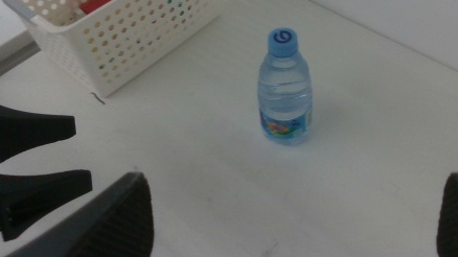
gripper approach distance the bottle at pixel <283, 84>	37.2 centimeters
